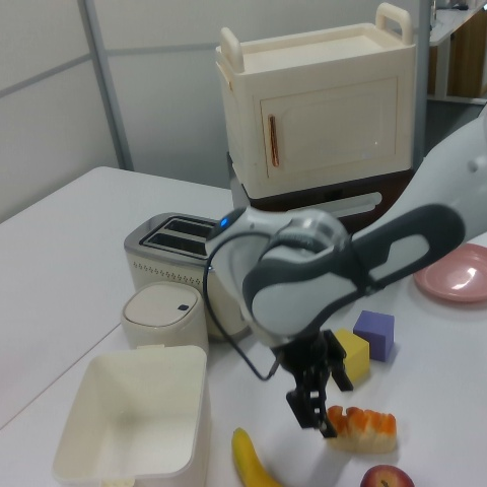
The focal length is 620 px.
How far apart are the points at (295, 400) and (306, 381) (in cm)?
3.1
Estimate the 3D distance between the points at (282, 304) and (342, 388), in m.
0.342
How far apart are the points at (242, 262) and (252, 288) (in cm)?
9.1
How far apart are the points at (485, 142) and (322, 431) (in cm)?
47.3
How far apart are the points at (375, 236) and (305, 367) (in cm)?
29.1
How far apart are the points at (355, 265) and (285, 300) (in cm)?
8.7
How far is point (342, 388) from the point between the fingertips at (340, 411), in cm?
4.4
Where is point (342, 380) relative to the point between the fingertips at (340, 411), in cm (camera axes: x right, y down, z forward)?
0.6, -4.0, 2.5
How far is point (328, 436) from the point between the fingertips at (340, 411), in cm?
5.6
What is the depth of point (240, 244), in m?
0.764
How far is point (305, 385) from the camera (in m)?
0.850
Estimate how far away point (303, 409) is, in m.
0.835
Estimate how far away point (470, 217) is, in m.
0.607
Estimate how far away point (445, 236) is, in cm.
60.5
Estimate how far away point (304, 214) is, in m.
0.763
